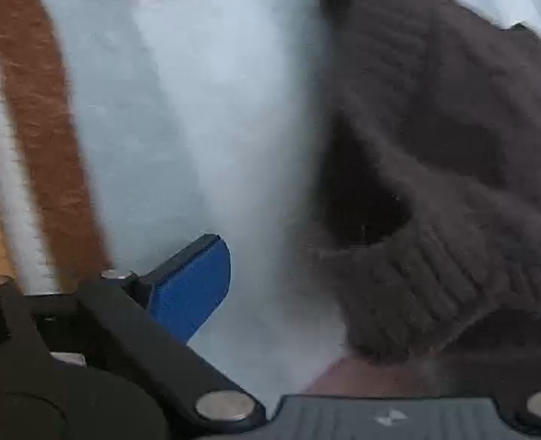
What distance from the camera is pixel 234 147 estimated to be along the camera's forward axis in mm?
185

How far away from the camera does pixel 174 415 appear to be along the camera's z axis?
73 millimetres

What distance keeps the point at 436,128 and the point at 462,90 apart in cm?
1.9

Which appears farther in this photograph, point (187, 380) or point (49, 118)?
point (49, 118)

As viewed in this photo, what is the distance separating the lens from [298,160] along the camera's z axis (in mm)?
201

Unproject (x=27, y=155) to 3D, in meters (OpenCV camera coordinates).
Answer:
(-0.065, -0.015, 0.142)

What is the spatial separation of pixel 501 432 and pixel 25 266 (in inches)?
4.66

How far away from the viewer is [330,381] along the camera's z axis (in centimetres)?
19.1

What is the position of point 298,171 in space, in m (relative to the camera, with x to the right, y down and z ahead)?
(0.010, -0.017, 0.200)

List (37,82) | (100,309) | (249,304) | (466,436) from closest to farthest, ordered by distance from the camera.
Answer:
1. (466,436)
2. (100,309)
3. (37,82)
4. (249,304)

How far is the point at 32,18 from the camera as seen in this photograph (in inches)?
5.77

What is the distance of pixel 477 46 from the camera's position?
0.679ft

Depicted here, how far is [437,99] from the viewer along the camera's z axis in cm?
20.1

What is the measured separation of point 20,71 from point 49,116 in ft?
0.05

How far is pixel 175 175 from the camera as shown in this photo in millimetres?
170

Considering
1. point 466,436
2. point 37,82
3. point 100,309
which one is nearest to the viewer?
point 466,436

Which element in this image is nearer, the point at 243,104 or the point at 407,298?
the point at 407,298

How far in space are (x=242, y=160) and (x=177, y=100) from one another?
0.096 ft

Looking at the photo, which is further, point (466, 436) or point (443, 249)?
point (443, 249)

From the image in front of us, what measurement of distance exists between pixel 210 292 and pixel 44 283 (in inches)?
1.72

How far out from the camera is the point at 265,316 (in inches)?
7.12

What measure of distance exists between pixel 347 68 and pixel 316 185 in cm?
4.3

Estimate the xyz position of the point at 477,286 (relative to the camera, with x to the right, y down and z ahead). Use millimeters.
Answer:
(56, 20, 150)
